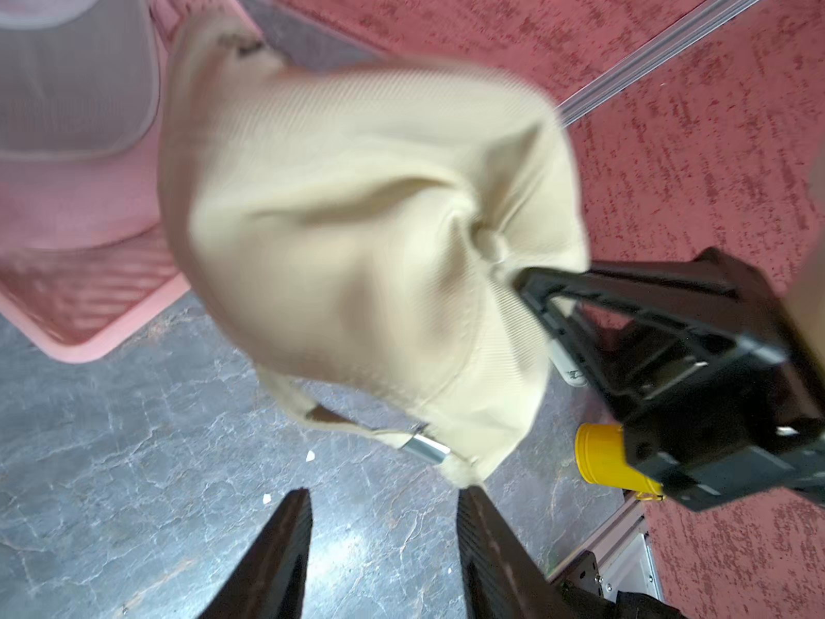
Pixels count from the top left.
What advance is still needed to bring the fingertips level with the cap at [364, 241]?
About 33 millimeters
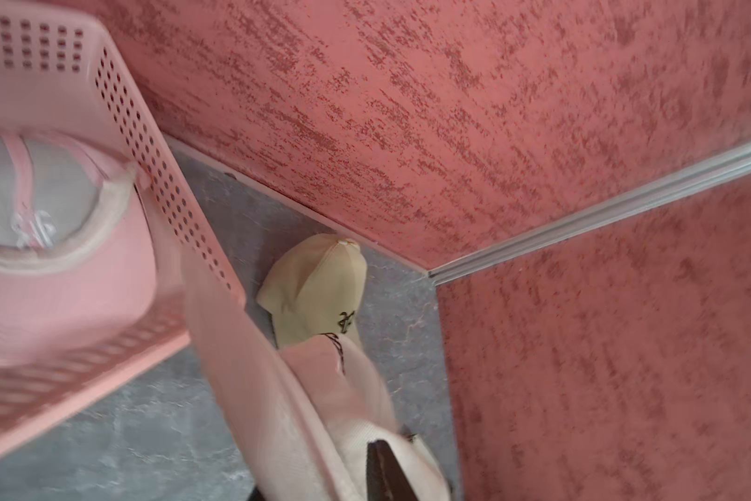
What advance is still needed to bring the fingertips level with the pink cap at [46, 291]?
About 200 millimeters
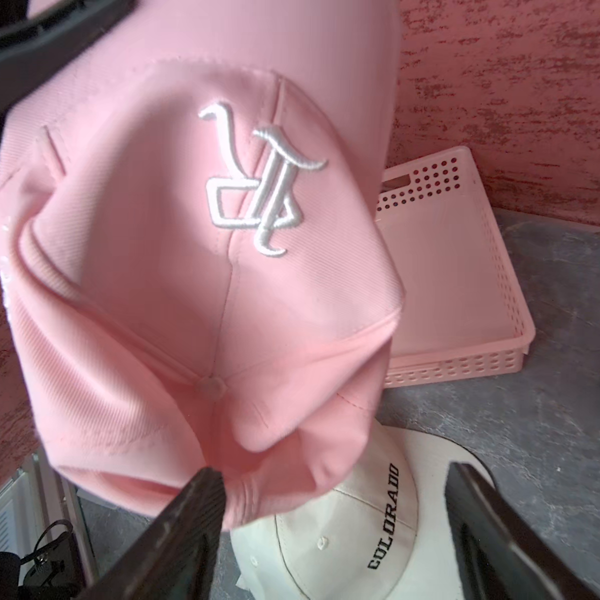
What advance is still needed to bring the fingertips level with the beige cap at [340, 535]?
About 95 millimeters
